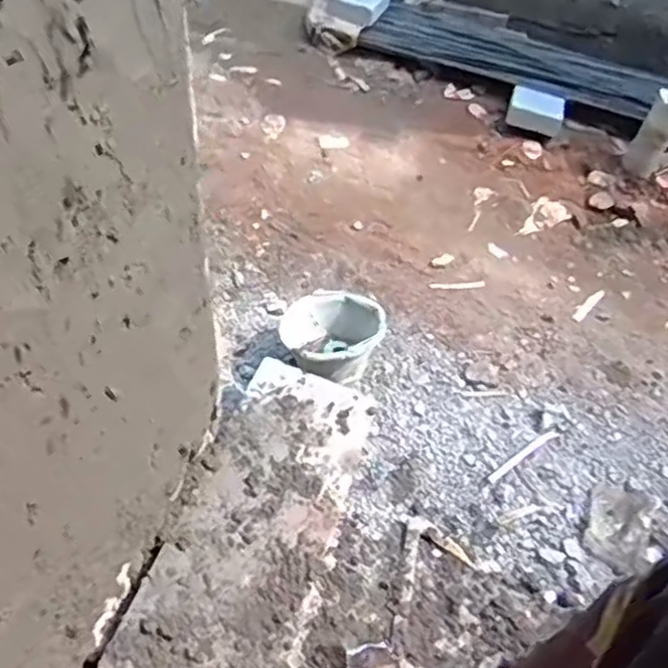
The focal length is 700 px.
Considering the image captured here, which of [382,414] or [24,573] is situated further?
[382,414]

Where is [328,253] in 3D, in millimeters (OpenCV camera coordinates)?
(-17, -242, 2086)

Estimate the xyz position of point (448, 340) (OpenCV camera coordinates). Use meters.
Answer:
(0.311, 0.018, 1.903)

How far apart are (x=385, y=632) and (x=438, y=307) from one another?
911 millimetres

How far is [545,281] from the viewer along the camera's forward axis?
6.907 ft

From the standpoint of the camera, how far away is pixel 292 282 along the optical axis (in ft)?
6.56

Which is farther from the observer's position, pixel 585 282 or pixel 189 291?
pixel 585 282

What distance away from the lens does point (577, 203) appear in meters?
2.36

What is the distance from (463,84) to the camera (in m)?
2.66

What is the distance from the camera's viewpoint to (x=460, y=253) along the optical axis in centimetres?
210.9

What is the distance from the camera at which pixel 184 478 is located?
1396 millimetres

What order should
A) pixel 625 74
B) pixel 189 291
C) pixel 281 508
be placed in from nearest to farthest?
pixel 189 291
pixel 281 508
pixel 625 74

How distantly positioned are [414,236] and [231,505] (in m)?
1.07

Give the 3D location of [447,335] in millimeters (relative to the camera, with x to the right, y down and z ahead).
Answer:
(311, 4, 1918)

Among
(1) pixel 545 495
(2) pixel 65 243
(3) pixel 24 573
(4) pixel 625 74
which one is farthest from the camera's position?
(4) pixel 625 74

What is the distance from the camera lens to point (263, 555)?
135.6cm

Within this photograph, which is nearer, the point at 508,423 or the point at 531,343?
the point at 508,423

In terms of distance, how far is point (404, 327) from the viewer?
1908mm

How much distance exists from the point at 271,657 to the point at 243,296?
97.3 cm

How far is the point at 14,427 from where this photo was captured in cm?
71.2

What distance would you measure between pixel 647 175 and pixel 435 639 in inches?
70.59

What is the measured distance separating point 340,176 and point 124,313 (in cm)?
151.1

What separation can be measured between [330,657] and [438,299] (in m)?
1.02
